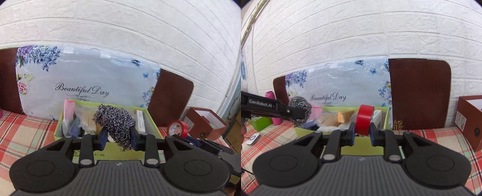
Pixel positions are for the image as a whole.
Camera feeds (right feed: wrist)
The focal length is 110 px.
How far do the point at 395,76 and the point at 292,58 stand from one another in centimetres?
46.7

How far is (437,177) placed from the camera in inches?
1.29

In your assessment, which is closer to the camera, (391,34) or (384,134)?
(384,134)

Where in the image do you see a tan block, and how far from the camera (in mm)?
[345, 116], 322 mm

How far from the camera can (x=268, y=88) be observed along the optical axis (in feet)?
1.880

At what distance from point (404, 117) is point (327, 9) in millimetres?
512

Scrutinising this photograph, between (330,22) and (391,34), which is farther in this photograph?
(330,22)

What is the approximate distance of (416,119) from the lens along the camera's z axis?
1.161 feet

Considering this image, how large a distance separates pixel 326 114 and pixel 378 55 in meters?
0.297

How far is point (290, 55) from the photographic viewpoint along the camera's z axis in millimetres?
441

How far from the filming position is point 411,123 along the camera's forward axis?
365 millimetres

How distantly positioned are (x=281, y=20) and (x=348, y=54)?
1.635 ft

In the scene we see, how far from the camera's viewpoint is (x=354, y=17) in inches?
12.69

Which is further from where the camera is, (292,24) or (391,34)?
(292,24)

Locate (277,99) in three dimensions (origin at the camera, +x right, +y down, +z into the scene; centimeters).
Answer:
(-52.1, 0.9, 54.5)

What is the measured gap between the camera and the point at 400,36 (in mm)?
308

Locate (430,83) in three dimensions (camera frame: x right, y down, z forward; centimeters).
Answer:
(22.0, -4.4, 30.7)

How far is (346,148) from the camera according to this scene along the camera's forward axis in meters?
0.257
